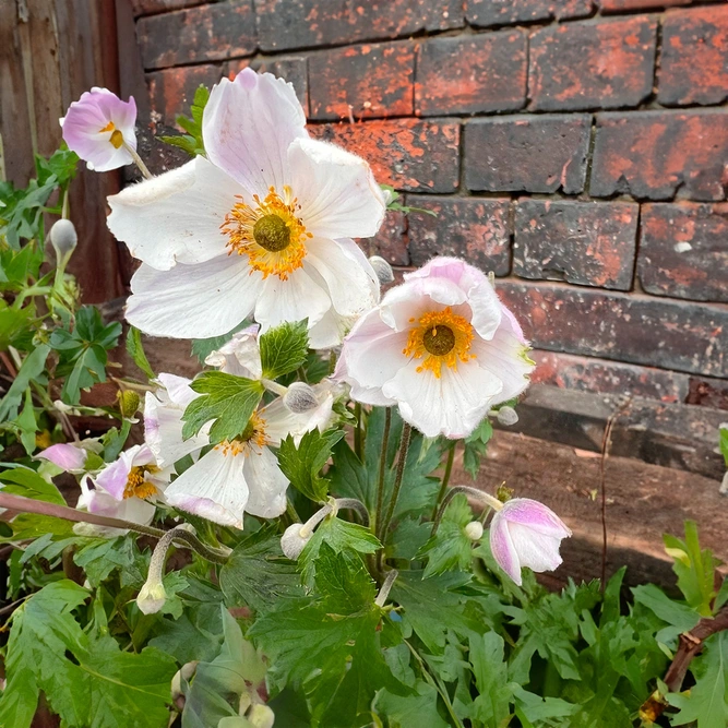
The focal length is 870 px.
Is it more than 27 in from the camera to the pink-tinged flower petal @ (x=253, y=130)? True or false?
false
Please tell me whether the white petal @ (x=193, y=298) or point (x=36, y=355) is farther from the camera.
point (x=36, y=355)
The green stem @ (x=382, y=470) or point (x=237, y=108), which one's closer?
point (x=237, y=108)
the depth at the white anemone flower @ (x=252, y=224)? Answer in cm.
31.8
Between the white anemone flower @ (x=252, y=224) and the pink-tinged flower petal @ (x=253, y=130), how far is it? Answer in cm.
4.0
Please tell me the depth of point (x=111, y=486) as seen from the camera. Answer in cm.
32.6
